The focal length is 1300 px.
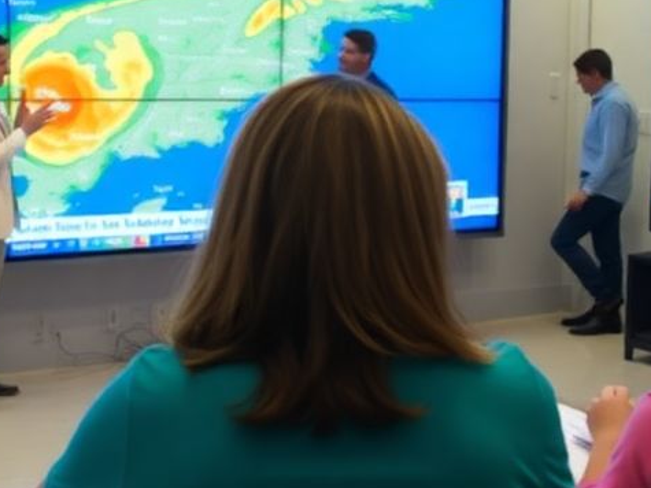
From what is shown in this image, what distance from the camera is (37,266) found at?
547 centimetres

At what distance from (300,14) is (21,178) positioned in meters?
1.45

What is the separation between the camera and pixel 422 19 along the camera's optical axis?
6088 millimetres

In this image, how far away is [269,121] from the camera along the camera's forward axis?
1.27 m

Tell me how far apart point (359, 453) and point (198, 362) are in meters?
0.17

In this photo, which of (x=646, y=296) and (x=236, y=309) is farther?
(x=646, y=296)

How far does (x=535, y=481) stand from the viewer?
1295mm

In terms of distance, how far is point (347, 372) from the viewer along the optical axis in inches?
47.5

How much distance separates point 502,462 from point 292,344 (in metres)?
0.23

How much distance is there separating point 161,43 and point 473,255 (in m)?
2.07

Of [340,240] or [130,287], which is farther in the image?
[130,287]

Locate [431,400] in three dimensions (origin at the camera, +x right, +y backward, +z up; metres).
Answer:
(0.10, -1.23, -0.15)

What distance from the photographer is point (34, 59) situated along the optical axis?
5184 mm

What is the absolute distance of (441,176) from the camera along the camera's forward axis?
1.29 meters

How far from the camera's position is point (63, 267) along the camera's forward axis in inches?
218

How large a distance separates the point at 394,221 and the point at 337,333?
12 centimetres

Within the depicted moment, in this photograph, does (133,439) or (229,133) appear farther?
(229,133)

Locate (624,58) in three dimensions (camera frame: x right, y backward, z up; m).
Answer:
(1.53, -6.55, 0.95)

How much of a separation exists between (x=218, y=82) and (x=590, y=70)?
183cm

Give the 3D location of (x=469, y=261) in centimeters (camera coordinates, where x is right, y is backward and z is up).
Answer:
(74, -661, -9)

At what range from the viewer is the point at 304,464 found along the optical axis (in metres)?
1.20
